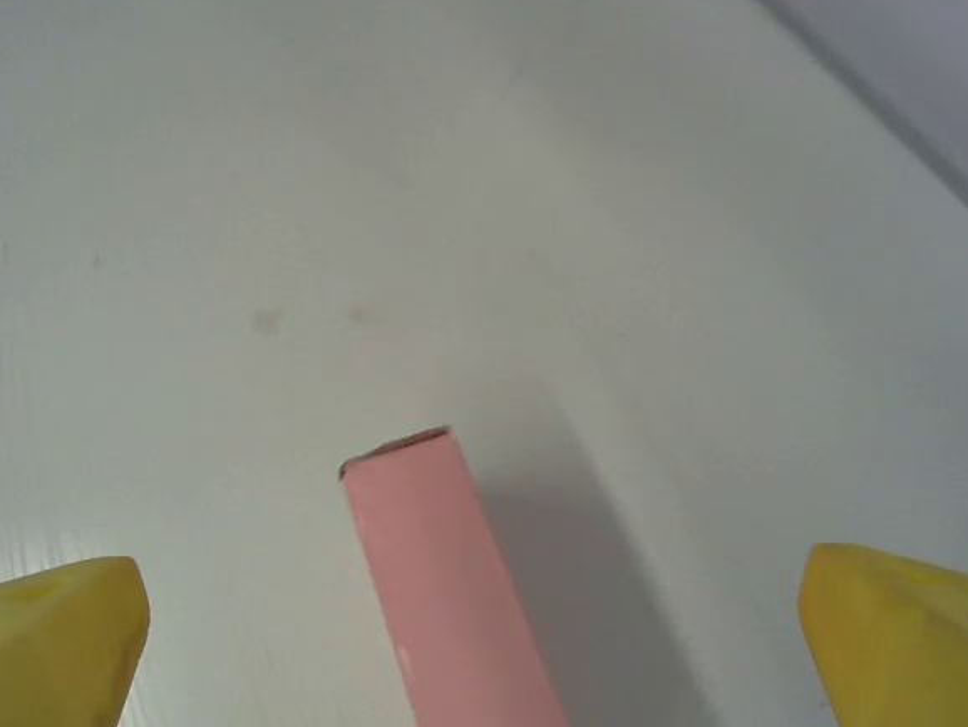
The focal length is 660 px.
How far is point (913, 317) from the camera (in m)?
0.37
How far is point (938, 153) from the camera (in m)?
0.43
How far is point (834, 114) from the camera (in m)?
0.44
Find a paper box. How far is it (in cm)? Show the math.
Pixel: (442, 588)
Edges: (385, 621), (509, 575)
Size in pixels = √((509 − 385)² + (621 − 575)²) = 132 px
Physical size ≈ 4.0 cm
Depth = focal length × physical size ÷ size in pixels = 660 × 4.0 ÷ 132 = 20.0 cm
